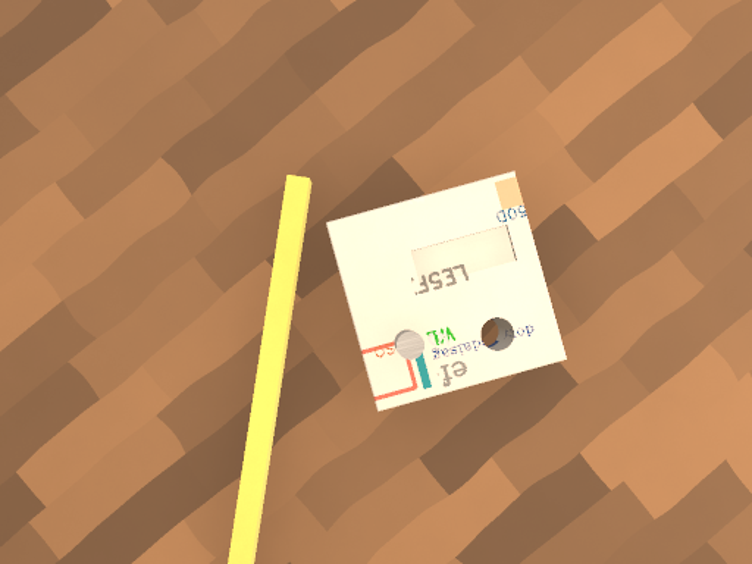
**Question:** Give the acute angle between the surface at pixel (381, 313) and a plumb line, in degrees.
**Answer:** 90°

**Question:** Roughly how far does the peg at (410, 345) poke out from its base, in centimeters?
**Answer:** 4.3 cm

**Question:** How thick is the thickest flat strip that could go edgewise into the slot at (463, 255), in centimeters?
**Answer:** 1.5 cm

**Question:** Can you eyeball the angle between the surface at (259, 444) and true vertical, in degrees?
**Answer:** 89°

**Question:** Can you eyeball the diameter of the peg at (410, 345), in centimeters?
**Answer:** 1.0 cm

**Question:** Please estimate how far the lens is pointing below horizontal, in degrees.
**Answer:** 88°

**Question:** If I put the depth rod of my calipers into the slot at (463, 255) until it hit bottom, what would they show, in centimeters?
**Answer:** 0.5 cm

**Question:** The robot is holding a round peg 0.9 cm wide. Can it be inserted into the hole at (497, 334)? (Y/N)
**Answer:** Y

